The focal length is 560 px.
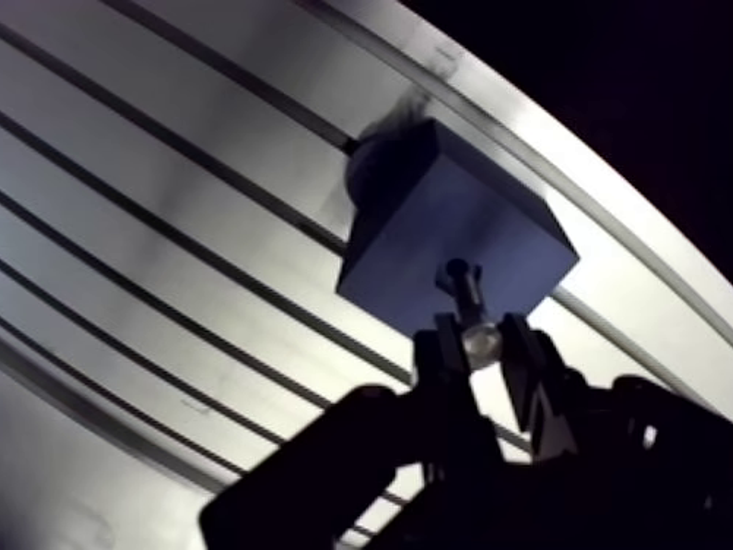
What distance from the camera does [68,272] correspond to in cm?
32.8

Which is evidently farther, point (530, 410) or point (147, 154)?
point (147, 154)

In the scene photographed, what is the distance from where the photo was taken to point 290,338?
0.336m

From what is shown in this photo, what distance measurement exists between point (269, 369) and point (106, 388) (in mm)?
129

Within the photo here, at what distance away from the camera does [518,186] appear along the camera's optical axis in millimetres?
258

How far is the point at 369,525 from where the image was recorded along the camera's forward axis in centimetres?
41.3

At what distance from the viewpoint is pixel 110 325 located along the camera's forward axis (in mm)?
344

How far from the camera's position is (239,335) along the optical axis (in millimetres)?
338

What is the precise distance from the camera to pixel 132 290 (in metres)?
0.333

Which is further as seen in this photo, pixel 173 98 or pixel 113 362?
pixel 113 362

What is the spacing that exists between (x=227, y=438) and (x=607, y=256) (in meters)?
0.280

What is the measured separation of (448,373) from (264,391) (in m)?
0.243

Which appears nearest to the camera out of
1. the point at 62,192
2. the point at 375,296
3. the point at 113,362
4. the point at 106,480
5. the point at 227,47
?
the point at 375,296

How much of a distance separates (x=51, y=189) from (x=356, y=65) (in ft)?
0.648

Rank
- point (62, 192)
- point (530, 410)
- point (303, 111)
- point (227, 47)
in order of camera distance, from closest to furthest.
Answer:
point (530, 410), point (227, 47), point (303, 111), point (62, 192)

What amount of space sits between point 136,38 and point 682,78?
885 mm

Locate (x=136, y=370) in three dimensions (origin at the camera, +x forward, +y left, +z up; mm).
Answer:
(360, 158, -65)

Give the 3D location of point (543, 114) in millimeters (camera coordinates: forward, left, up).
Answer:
(263, -88, 80)

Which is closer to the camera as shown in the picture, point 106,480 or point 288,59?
point 288,59

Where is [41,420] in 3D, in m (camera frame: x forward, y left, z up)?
(0.377, 0.256, -0.113)

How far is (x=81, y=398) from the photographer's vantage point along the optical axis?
0.381 metres

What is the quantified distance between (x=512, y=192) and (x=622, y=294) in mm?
120

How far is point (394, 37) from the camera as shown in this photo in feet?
0.825
